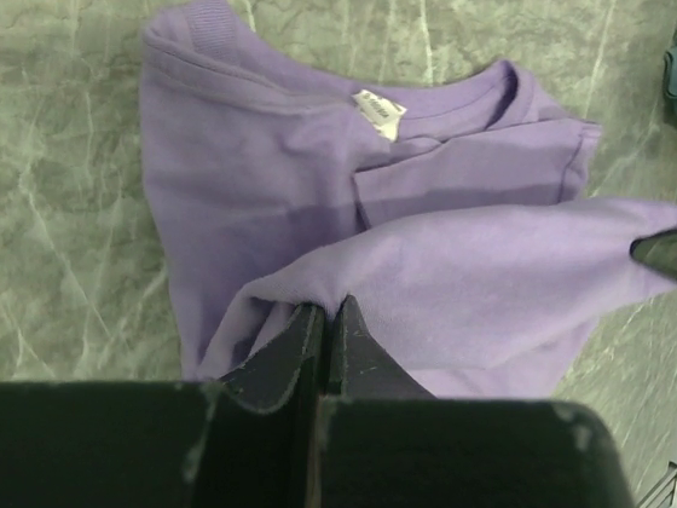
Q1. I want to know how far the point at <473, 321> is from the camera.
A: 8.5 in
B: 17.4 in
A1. A

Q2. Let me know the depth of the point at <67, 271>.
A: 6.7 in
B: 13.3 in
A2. A

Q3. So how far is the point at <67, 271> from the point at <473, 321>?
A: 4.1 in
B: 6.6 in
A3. B

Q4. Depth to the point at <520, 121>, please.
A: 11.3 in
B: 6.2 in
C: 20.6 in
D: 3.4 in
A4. A

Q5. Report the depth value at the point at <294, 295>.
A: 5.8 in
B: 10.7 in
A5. A

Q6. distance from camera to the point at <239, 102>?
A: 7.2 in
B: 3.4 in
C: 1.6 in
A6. A

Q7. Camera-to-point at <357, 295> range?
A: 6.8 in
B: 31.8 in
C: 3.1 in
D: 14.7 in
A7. A

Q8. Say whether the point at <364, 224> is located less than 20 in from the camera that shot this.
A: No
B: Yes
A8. B

